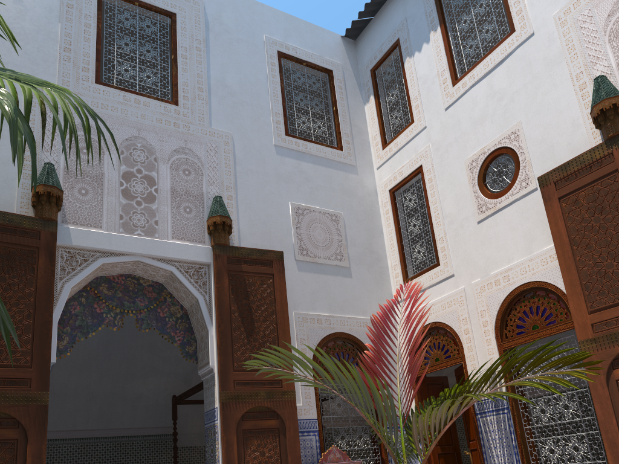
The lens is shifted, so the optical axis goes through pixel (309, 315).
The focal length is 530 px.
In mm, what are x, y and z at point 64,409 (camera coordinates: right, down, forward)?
(-2665, 1020, 5758)

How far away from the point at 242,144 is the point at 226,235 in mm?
986

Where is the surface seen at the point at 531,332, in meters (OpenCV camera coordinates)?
(1.53, 0.12, 3.64)

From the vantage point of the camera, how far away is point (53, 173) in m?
3.55

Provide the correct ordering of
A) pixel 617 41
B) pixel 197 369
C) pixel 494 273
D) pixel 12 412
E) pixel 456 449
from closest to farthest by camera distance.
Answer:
pixel 12 412 < pixel 617 41 < pixel 494 273 < pixel 456 449 < pixel 197 369

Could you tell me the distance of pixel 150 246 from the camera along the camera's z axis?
151 inches

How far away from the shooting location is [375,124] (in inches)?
211

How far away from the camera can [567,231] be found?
333 centimetres

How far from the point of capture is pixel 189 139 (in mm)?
4297

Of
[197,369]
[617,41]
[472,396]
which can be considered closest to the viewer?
[472,396]

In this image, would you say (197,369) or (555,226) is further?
(197,369)

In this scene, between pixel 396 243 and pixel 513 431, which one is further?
pixel 396 243

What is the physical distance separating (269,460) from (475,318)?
73.9 inches

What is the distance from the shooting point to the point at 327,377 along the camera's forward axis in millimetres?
3381

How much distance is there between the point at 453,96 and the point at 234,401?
307cm

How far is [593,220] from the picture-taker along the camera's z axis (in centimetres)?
320

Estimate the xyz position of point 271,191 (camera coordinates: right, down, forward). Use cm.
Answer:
(-33, -107, 457)

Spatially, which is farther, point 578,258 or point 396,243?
point 396,243

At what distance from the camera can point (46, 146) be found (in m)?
3.67

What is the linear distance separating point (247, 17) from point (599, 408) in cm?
455

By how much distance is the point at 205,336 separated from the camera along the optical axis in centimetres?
393

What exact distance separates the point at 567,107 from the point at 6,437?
4.02 metres

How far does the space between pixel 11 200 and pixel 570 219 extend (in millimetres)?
3586
